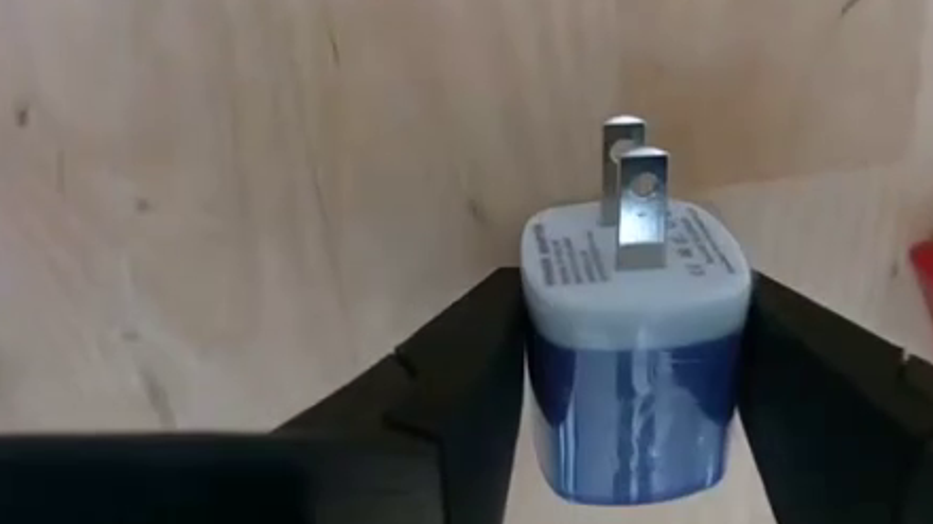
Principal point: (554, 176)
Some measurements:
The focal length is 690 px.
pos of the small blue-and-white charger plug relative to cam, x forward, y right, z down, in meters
(0.086, 0.009, 0.021)
